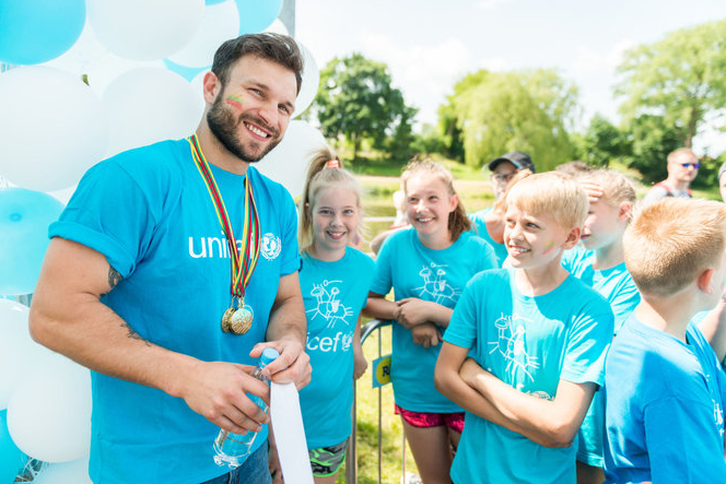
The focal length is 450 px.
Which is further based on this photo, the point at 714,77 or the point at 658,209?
the point at 714,77

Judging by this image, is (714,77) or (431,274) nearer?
(431,274)

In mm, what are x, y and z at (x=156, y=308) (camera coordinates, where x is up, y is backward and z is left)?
(-189, -1269, 584)

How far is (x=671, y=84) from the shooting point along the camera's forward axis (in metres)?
45.9

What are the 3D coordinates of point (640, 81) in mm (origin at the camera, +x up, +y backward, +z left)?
(17100, -47657, -29467)

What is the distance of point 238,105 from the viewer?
145 cm

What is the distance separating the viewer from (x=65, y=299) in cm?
108

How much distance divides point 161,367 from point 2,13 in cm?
142

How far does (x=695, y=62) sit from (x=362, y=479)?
190ft

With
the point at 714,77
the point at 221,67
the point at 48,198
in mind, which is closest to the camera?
the point at 221,67

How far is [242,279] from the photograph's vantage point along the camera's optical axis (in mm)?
1436

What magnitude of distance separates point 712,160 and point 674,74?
1192cm

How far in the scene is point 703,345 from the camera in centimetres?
157

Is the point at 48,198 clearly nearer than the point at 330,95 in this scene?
Yes

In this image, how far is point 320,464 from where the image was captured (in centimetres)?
215

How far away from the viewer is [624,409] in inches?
55.9

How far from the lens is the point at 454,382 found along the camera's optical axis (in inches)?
72.1

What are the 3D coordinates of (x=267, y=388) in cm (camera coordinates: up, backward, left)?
(-38, -117, 25)

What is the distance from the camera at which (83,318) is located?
1.09 m

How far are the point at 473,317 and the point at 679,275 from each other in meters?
0.74

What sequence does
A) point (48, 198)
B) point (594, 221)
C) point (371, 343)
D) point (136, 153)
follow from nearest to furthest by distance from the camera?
point (136, 153) < point (48, 198) < point (594, 221) < point (371, 343)

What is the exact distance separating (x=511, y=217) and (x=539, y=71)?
179 ft

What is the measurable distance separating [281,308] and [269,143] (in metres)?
0.60
